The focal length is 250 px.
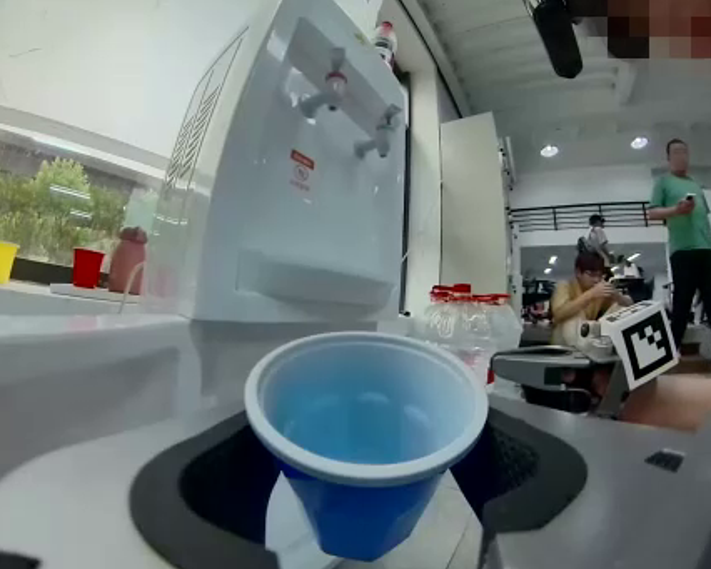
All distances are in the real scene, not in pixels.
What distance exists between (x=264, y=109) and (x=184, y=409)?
0.877ft

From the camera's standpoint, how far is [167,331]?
0.470ft

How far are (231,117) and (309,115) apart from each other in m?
0.128

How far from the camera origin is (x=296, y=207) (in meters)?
0.263

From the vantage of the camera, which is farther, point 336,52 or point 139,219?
point 139,219

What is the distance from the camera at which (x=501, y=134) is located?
2543 millimetres

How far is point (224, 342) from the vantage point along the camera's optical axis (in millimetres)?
211

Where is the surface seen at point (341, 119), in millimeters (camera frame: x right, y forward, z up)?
(-21, 325, 238)

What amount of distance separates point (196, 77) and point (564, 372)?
1215mm

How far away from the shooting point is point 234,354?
0.222m

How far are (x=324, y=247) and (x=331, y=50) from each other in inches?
10.16

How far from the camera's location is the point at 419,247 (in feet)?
5.647

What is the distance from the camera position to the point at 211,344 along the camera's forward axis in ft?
0.644

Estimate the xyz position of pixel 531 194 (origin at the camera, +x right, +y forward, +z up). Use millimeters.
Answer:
(5328, 6468, 2718)

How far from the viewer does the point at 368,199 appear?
1.208ft

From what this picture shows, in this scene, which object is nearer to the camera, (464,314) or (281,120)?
(281,120)

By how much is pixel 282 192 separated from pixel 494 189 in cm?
162.4

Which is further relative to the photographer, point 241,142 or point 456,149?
point 456,149

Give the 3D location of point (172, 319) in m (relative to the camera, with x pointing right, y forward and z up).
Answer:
(-0.126, 0.153, -0.025)

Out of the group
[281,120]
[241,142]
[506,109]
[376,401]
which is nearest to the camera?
[376,401]

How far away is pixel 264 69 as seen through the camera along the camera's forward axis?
193mm

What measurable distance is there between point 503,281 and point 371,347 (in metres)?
1.546

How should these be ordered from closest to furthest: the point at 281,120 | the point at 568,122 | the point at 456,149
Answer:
the point at 281,120
the point at 456,149
the point at 568,122
